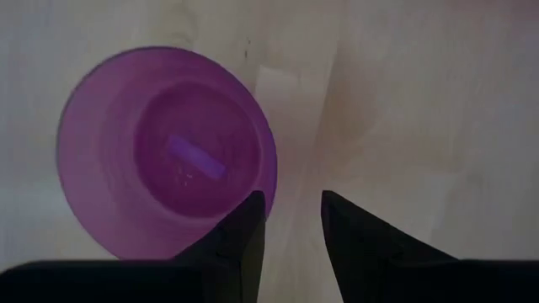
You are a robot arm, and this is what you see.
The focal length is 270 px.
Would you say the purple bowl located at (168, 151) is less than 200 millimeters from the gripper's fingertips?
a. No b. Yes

b. Yes

